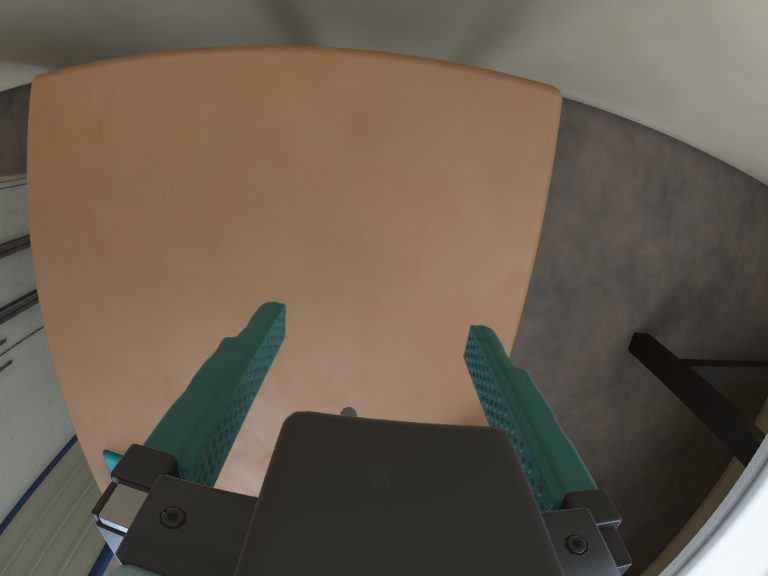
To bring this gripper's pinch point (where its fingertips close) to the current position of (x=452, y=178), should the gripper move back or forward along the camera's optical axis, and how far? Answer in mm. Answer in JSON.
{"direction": "forward", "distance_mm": 48}

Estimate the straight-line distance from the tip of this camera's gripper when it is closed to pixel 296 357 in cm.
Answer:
10.7

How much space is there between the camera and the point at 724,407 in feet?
2.22

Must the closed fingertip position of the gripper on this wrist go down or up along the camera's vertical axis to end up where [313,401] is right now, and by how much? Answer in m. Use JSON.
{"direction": "down", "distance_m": 0.063}

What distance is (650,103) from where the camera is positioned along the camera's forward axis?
0.68 meters

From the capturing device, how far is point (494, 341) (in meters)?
0.15

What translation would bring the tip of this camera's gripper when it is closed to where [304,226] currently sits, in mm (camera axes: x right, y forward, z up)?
(-45, 57, 56)

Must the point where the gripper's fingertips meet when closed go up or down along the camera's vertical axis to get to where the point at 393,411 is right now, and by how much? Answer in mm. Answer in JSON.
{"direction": "down", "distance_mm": 70}

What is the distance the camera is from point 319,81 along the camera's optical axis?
0.20 meters

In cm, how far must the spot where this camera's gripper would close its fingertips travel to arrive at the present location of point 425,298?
7.9

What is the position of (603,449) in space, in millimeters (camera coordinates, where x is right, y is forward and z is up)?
(899, 1297, -662)

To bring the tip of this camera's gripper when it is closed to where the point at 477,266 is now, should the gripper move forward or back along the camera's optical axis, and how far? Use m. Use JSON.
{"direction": "forward", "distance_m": 0.065}

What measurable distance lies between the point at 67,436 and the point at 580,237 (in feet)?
5.32

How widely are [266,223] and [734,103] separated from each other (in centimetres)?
83.3

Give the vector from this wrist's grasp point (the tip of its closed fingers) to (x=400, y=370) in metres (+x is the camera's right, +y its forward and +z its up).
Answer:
(0.014, 0.089, -0.037)

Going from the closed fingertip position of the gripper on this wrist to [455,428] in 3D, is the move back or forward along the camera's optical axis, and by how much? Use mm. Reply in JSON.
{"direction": "back", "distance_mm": 119}

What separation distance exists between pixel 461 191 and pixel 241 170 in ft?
0.43

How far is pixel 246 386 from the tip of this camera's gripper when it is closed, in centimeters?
7.1

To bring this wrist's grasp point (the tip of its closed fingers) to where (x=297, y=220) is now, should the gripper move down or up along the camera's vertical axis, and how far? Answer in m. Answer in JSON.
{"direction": "up", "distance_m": 0.060}

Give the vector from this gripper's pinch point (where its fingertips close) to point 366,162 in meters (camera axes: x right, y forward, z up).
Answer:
(-0.007, 0.045, 0.091)
